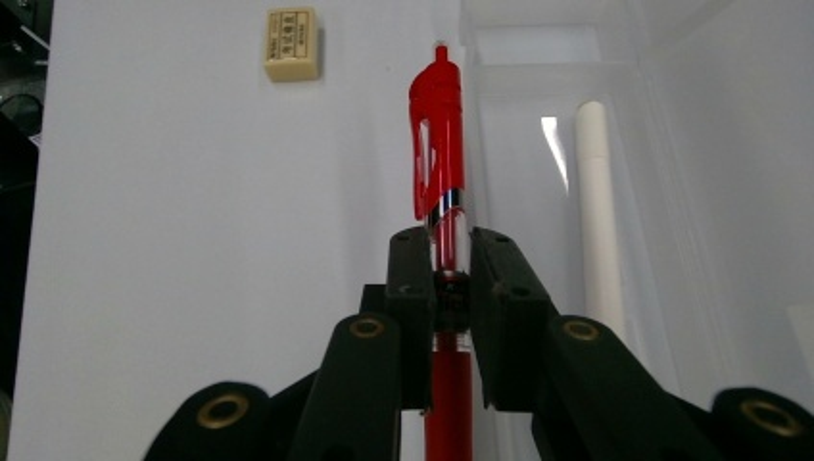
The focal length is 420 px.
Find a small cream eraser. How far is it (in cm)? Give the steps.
Position in the image: (292, 47)
Opposite edges: (267, 44), (317, 44)
Size in pixels = 317 − 267 = 50 px
Physical size ≈ 2.2 cm
Depth = focal length × physical size / size in pixels = 420 × 2.2 / 50 = 18.5 cm
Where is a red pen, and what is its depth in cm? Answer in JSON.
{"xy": [436, 123], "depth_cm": 10.1}
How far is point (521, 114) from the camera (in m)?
0.189
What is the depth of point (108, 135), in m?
0.189
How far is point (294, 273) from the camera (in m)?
0.166
